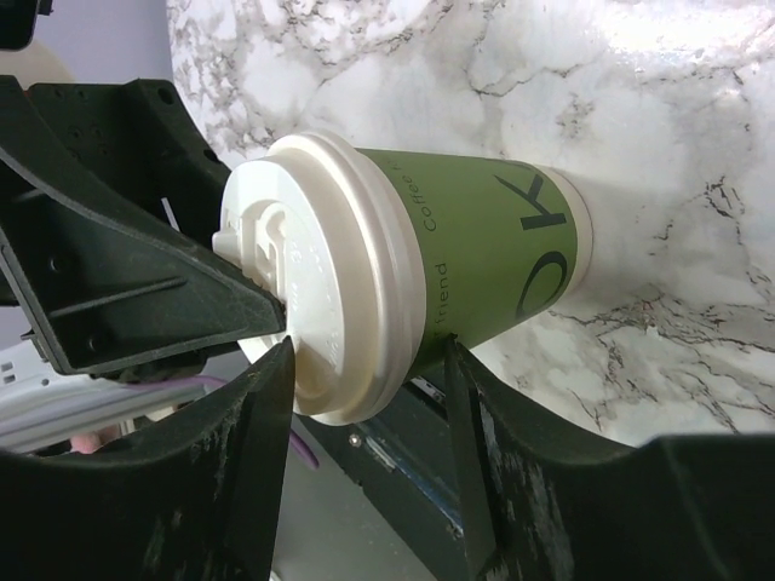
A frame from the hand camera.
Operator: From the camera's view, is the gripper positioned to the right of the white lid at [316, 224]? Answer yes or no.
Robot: yes
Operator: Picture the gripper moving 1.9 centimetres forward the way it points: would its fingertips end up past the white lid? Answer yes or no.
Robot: yes
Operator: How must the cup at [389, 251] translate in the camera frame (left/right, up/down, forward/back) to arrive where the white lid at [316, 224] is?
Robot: left 1.8 centimetres, up 0.7 centimetres, back 0.1 centimetres
